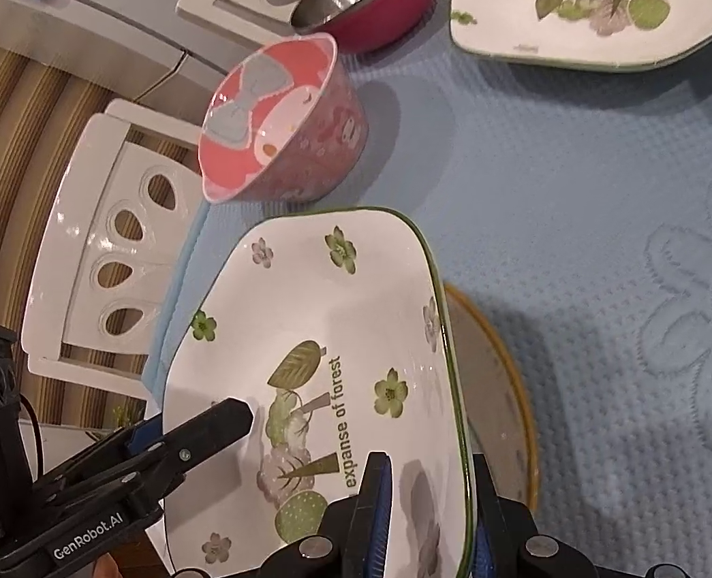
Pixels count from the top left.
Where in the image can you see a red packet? I don't see the red packet anywhere in the frame.
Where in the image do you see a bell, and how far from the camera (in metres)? I don't see the bell anywhere in the frame.
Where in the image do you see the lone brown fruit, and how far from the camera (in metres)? No lone brown fruit in view, so I can't say.
Where in the image can you see a yellow-rimmed dish? column 502, row 395
How long would a straight line from point column 627, row 317 to point column 694, row 349 be? No need to be exact. I'd say 0.03 m.
